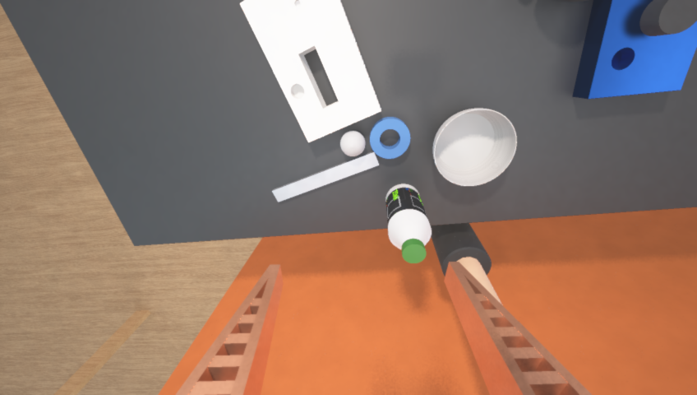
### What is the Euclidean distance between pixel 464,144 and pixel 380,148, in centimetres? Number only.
13.5

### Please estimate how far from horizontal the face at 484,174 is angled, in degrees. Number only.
78

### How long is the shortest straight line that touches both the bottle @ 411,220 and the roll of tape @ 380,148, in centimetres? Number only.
5.5

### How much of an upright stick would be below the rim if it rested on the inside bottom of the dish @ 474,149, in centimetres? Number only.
4.6

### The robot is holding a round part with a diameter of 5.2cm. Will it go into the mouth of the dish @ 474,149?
yes

